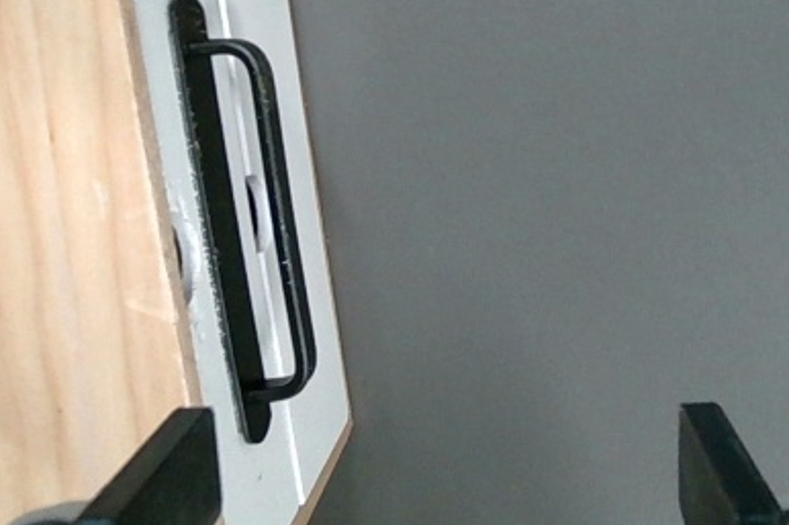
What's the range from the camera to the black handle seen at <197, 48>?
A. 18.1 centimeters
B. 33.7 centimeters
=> B
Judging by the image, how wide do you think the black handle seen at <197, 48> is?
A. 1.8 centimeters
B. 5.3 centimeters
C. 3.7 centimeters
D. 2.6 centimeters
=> C
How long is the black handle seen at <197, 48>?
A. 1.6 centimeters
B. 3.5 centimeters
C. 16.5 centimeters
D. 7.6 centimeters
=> C
